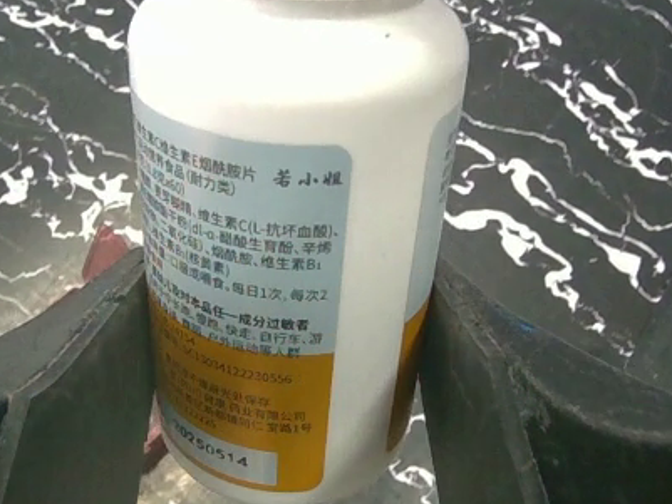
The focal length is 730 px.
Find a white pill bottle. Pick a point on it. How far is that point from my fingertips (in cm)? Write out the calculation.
Where the fingertips would meet: at (286, 269), depth ≈ 14.9 cm
White pill bottle: at (299, 51), depth ≈ 8.9 cm
Forward = object depth − fingertip depth = 8.9 − 14.9 = -6.0 cm
Right of the fingertips ≈ 0.2 cm
Down from the fingertips ≈ -3.4 cm
Total distance = √(forward² + right² + down²) = √((-6.0)² + 0.2² + (-3.4)²) = 6.9 cm
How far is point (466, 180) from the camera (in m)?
0.427
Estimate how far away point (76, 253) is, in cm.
38.4
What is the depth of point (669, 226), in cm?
41.9
